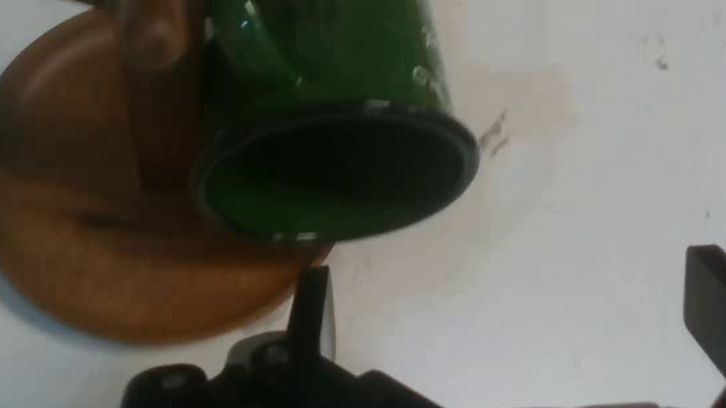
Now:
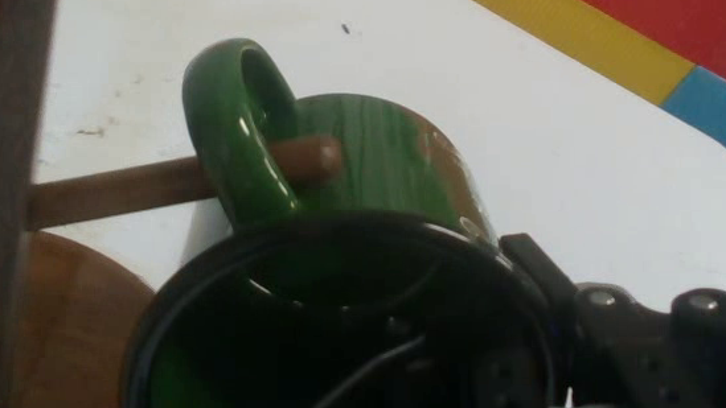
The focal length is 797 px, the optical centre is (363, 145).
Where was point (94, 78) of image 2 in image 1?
out of view
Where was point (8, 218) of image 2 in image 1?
[191, 14]
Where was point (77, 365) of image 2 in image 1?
hidden
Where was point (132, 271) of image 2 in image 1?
hidden
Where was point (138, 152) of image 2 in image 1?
out of view
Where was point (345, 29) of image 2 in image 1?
out of view
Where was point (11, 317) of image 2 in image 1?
[200, 80]
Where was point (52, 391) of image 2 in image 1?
hidden
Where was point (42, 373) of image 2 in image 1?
hidden
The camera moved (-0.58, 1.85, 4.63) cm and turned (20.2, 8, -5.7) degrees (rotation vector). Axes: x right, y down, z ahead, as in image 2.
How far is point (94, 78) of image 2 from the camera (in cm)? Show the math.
Match in image 1: out of view, so can't triangulate
Depth ≈ 37.6 cm
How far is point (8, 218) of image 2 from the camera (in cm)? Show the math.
Match in image 1: (191, 14)
Lens distortion: small
With the camera's turn undone = (191, 14) rotated by (-20.2, -8, 5.7) degrees = (69, 275)
Shift in x = 69 - 8 = 61 px
Pixels from centre = 69 - 363 = -294 px
Depth = (focal length · move right - pixels from centre · move ahead) / shift = (797 · (-0.58) - (-294) · 4.63) / 61 = (-462.26 - (-1361.22)) / 61 = 898.96 / 61 = 14.7 cm
